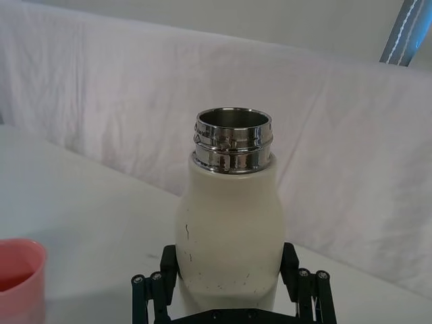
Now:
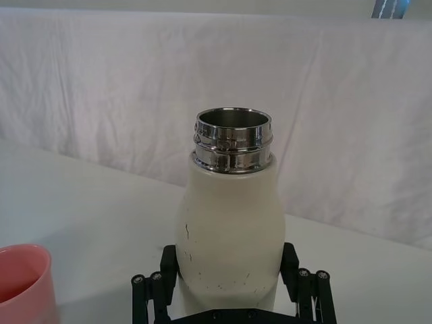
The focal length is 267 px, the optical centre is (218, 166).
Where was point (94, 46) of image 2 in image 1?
[113, 50]
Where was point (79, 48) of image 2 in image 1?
[98, 51]
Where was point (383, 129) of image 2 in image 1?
[379, 168]
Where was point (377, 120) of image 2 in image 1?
[375, 158]
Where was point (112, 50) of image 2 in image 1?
[130, 57]
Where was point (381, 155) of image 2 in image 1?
[374, 192]
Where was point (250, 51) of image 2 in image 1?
[261, 77]
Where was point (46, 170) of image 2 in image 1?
[50, 163]
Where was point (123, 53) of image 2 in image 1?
[139, 61]
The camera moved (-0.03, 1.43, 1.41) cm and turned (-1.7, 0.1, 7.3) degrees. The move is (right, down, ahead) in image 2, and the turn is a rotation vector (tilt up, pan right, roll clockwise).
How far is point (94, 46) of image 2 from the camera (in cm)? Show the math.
In image 1: (113, 50)
Lens distortion: small
Without the rotation = (113, 50) rotated by (1.7, -0.1, -7.3) degrees = (97, 55)
Shift in y = 55 - 46 = 9 px, too small to triangulate
Depth ≈ 55.6 cm
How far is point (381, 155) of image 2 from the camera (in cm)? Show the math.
In image 1: (374, 192)
Lens distortion: small
Without the rotation = (374, 192) rotated by (1.7, -0.1, -7.3) degrees = (375, 164)
Shift in y = 164 - 155 = 9 px, too small to triangulate
Depth ≈ 42.6 cm
